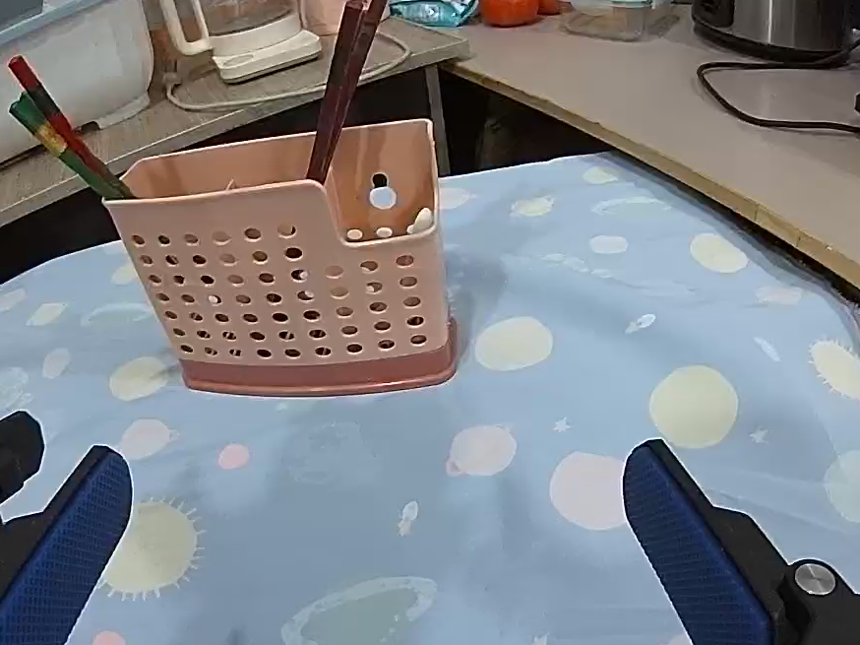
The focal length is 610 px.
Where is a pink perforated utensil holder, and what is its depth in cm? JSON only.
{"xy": [251, 272], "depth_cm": 33.1}
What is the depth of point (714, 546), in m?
0.07
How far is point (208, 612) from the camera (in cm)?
26.5
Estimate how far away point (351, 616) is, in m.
0.26
